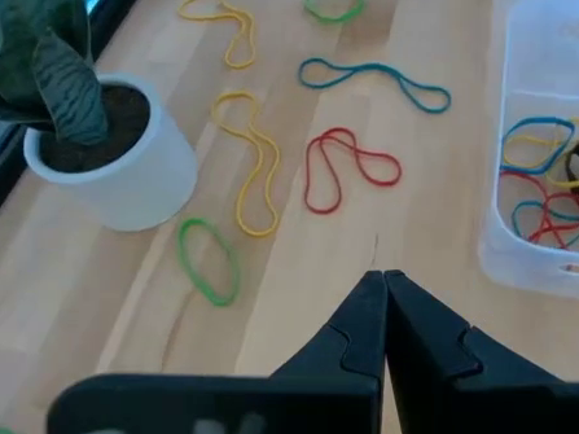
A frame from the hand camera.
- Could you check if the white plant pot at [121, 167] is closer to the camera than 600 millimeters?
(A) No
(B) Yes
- (B) Yes
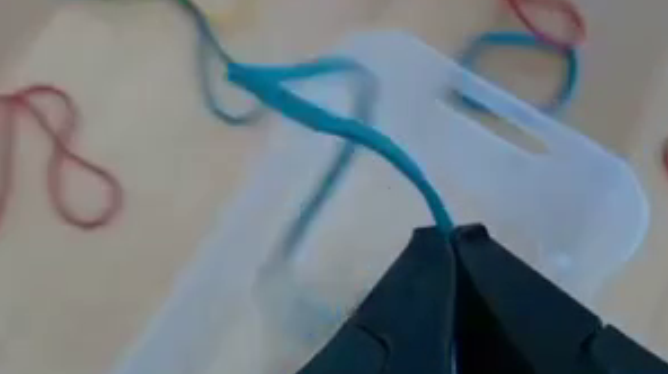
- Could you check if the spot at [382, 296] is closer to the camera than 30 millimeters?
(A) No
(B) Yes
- (A) No
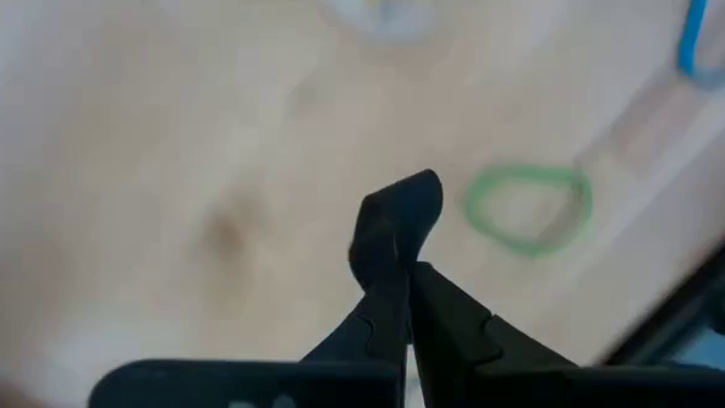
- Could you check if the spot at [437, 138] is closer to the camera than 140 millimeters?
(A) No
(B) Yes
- (A) No
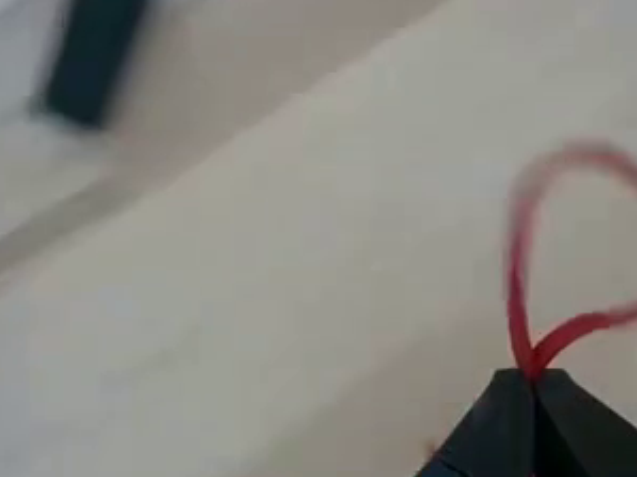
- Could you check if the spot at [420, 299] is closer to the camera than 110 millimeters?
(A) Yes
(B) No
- (B) No
